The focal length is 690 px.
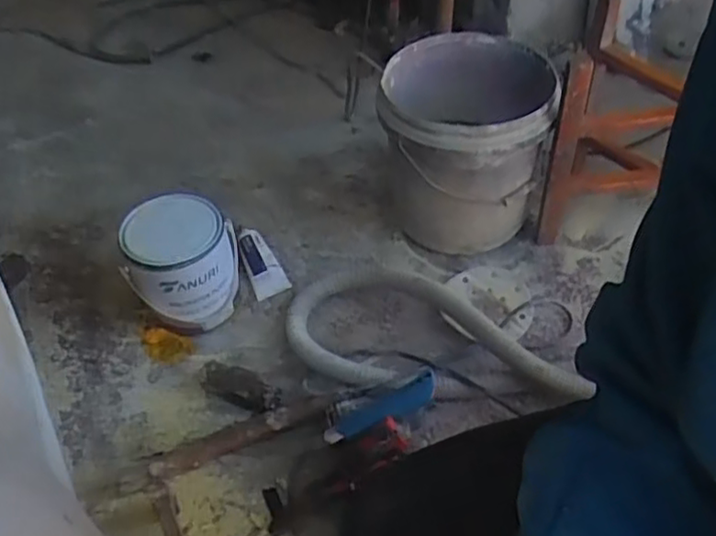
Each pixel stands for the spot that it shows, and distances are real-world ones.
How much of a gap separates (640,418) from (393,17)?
47.63 inches

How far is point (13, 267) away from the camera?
1141 millimetres

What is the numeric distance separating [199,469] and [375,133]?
0.720 m

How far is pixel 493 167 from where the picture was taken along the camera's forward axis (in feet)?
3.226

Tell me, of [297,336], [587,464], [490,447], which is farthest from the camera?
[297,336]

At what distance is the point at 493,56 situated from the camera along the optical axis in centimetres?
110.0

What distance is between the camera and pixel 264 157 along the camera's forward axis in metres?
1.360

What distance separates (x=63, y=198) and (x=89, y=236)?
11.8cm

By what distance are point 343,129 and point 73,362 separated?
0.675 m

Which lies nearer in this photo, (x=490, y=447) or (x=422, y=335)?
(x=490, y=447)

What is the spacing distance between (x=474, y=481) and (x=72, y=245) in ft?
2.878

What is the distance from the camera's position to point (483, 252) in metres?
1.113

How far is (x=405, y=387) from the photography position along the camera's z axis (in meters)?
0.876

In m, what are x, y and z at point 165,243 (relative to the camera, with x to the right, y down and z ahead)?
(-0.267, -0.034, 0.952)

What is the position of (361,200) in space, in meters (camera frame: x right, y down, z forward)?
(0.006, -0.120, 1.219)

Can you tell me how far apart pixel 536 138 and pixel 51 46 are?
1.293 metres

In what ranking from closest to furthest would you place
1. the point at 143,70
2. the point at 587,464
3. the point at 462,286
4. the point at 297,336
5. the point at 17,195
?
the point at 587,464 → the point at 297,336 → the point at 462,286 → the point at 17,195 → the point at 143,70

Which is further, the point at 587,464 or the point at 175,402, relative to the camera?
the point at 175,402

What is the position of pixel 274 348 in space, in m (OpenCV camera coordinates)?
(-0.123, 0.119, 1.012)

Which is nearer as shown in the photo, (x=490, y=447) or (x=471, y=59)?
(x=490, y=447)

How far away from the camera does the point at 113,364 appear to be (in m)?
1.011

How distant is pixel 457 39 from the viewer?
3.547ft

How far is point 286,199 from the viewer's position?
123.3 centimetres
